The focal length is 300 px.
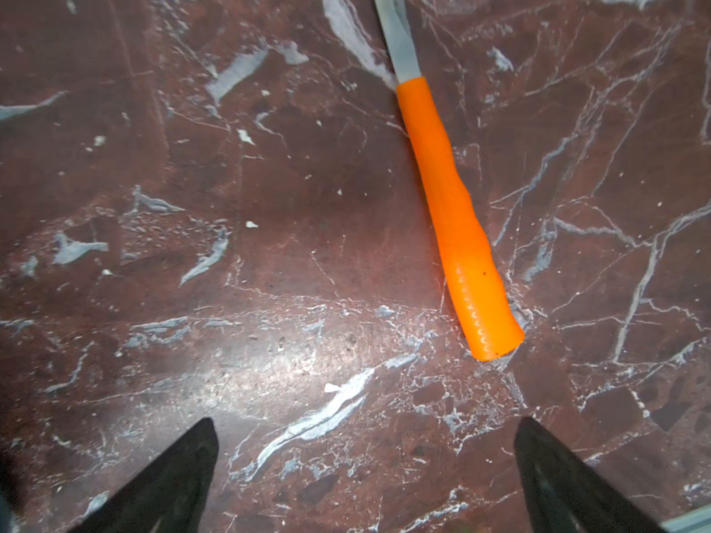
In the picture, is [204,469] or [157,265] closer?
[204,469]

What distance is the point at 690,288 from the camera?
19.7 centimetres

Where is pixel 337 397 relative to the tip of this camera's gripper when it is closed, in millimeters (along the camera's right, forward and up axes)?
(-15, 90, -25)

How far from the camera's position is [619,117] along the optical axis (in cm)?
16.7

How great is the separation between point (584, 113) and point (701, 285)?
0.483 feet

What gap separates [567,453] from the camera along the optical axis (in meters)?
0.07

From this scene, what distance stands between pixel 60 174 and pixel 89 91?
0.04 metres

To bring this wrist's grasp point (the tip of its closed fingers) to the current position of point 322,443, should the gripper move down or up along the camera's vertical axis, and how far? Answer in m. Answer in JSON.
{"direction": "down", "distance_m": 0.055}

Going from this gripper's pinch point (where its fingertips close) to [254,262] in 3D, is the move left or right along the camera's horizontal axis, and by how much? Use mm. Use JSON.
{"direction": "left", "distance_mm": 58}

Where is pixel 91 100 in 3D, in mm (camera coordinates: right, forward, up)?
(-121, 140, 71)

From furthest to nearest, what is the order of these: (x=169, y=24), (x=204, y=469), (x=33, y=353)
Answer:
1. (x=33, y=353)
2. (x=169, y=24)
3. (x=204, y=469)

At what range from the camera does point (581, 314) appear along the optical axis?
0.19 meters

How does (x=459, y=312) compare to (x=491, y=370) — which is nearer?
(x=459, y=312)

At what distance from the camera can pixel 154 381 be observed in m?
0.17

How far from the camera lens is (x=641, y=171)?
175mm

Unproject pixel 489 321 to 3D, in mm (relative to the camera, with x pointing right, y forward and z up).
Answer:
(73, 160, -28)

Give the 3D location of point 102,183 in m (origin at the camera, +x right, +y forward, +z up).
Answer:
(-0.122, 0.148, 0.037)

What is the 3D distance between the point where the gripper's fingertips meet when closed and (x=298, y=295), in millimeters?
88

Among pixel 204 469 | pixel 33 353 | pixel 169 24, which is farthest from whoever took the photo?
pixel 33 353

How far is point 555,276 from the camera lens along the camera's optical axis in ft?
0.60

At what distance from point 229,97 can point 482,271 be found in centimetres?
15.0

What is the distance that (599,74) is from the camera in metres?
0.16

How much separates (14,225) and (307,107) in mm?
149

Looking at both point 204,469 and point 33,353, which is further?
point 33,353

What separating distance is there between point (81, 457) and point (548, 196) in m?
0.30

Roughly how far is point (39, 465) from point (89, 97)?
0.616 ft

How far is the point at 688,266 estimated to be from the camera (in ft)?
0.63
